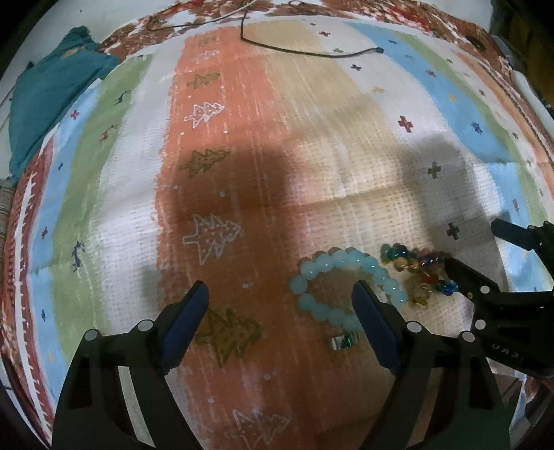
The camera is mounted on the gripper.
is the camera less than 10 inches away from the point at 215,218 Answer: Yes
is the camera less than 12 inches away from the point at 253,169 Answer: Yes
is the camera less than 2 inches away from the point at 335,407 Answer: No
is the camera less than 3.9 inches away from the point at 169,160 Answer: No
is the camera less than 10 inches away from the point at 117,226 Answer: Yes
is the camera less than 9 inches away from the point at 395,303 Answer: Yes
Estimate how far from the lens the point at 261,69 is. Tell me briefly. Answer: Close to 7.7 inches.
